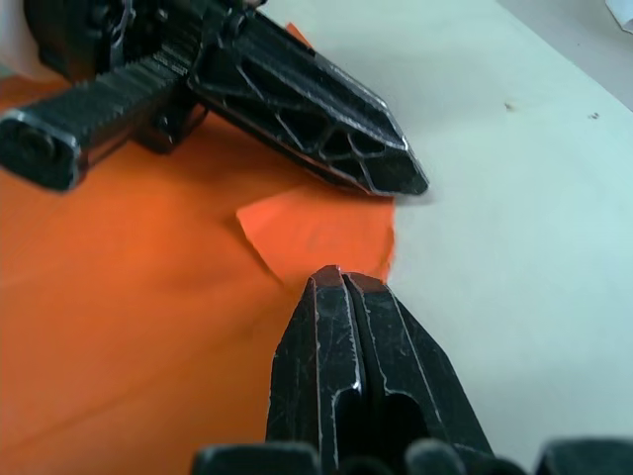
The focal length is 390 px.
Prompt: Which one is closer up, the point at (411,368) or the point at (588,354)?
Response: The point at (411,368)

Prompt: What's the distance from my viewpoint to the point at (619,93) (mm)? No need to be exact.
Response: Approximately 186 millimetres

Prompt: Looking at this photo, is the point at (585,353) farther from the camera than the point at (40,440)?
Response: Yep

